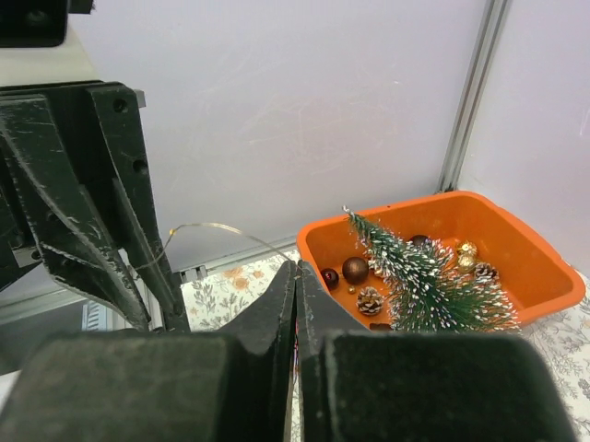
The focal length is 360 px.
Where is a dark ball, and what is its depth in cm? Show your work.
Position in the image: (355, 267)
Endpoints: (355, 257), (355, 284)
Size in the image = 284 − 257 = 27 px
True size ≈ 4.7 cm
Distance from the camera = focal length × true size ÷ size in the image = 360 × 4.7 ÷ 27 = 62.7 cm
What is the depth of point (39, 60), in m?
0.173
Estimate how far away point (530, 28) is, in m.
0.631
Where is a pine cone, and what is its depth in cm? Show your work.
Position in the image: (370, 301)
Endpoints: (370, 287), (370, 315)
Size in the image = 315 − 287 = 28 px
True size ≈ 4.5 cm
Distance from the camera = focal length × true size ÷ size in the image = 360 × 4.5 ÷ 28 = 57.9 cm
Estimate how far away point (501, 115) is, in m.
0.734
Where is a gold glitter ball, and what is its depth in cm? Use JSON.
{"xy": [466, 248], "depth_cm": 68.0}
